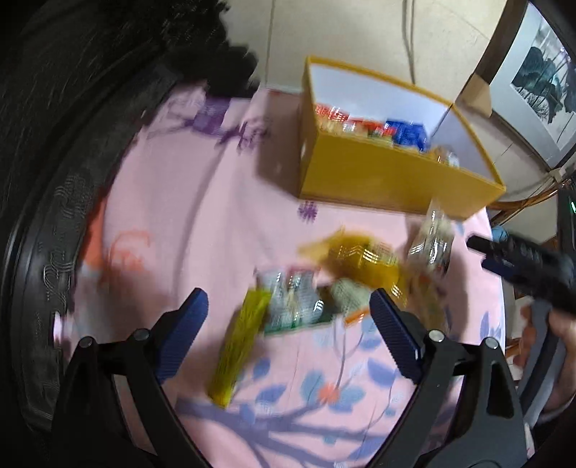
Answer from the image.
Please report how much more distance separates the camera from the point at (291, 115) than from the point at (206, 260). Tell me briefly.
140 mm, approximately.

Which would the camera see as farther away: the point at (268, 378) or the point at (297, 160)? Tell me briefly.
The point at (297, 160), by depth.

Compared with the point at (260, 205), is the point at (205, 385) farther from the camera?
nope

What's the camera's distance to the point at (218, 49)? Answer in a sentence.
I'd estimate 288 mm.

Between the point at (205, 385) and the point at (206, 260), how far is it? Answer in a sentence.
They're about 144 mm apart.

